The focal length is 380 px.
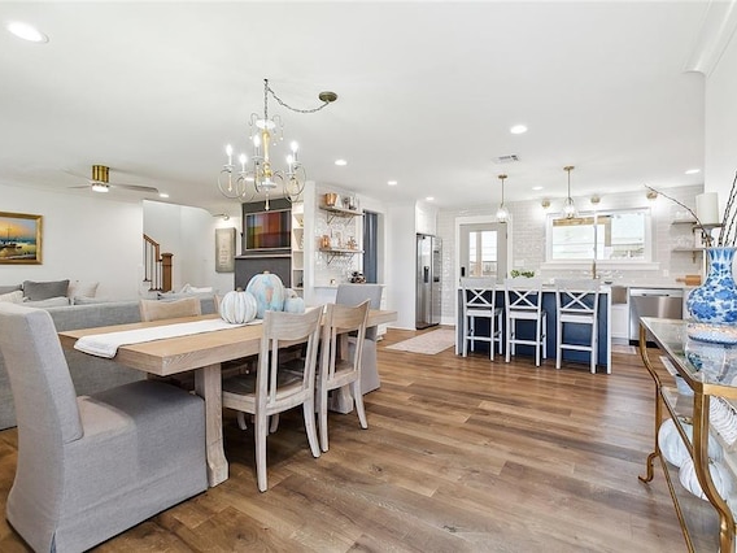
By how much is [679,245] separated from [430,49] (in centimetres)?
588

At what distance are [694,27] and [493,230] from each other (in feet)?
18.0

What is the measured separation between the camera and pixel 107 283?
22.1ft

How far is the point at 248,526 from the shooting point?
1.70 meters

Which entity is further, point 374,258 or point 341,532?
point 374,258

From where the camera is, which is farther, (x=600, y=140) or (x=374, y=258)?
(x=374, y=258)

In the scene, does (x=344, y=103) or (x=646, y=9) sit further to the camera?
(x=344, y=103)

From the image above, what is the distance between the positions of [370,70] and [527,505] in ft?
8.35

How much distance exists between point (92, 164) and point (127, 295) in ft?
10.4

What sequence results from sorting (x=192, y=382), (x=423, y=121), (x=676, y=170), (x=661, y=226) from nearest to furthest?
(x=192, y=382) → (x=423, y=121) → (x=676, y=170) → (x=661, y=226)

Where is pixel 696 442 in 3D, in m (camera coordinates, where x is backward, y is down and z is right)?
(-0.98, 0.42, 0.83)

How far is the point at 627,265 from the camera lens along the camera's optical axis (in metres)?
6.28

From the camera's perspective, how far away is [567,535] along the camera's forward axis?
1654 mm

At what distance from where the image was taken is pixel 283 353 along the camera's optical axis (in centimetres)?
304

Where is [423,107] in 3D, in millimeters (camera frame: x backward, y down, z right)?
(-2919, -1285, 416)

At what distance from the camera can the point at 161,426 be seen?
179 centimetres

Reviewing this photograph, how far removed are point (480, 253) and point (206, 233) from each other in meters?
6.10

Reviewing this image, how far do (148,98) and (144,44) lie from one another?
2.45ft

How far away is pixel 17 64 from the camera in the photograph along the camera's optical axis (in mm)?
2332

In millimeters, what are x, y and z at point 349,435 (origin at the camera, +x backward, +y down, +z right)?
(-2626, 1086, -130)

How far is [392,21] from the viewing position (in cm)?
191

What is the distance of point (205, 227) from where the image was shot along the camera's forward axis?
8878 millimetres

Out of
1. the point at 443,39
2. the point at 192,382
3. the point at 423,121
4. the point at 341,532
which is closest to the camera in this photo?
the point at 341,532
